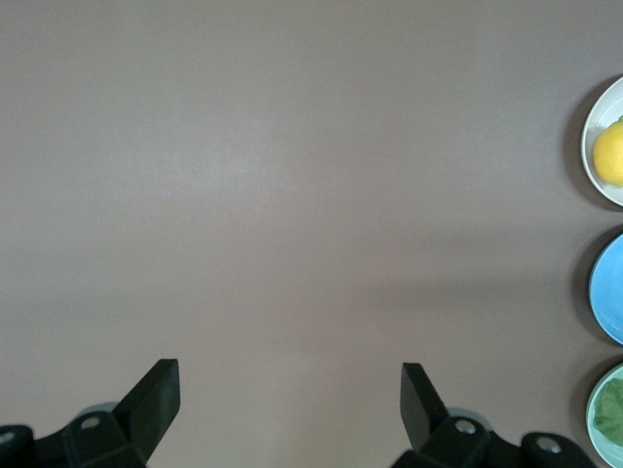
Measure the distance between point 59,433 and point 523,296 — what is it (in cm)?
61.4

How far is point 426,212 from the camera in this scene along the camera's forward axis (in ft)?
1.86

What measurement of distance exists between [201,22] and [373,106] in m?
0.28

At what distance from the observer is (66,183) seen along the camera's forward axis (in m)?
0.59

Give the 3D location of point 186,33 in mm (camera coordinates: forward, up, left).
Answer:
(548, 299, 188)

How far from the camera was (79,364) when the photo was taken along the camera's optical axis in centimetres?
62.7

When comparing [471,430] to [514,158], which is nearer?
[471,430]

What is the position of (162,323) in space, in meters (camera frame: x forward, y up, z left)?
(0.610, -0.138, 0.248)

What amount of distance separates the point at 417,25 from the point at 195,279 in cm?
50.1

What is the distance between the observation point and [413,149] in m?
0.56

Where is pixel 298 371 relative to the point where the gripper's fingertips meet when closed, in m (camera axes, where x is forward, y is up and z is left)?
(0.445, -0.154, 0.016)

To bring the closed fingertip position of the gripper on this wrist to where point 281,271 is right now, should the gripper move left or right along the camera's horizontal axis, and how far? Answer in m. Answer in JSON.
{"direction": "left", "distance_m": 0.041}

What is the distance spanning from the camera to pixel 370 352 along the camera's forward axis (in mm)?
599

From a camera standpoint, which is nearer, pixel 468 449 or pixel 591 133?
pixel 468 449

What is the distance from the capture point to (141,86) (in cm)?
56.2

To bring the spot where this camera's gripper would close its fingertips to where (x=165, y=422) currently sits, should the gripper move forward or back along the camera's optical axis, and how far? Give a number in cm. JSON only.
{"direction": "back", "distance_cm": 2.6}

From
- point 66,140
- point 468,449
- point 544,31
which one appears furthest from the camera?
point 66,140

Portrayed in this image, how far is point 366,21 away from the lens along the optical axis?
534 mm

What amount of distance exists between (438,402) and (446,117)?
0.51 meters

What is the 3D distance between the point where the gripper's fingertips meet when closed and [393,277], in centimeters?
43.8

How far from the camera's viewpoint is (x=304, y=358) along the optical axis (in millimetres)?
606

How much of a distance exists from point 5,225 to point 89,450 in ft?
2.23

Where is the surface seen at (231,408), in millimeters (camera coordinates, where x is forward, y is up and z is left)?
(624, -282, 138)

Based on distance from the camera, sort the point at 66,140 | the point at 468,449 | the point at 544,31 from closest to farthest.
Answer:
the point at 468,449
the point at 544,31
the point at 66,140

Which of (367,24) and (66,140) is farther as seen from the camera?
(66,140)

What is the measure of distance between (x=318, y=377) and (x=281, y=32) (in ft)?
1.74

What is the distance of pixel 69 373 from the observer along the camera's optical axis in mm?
630
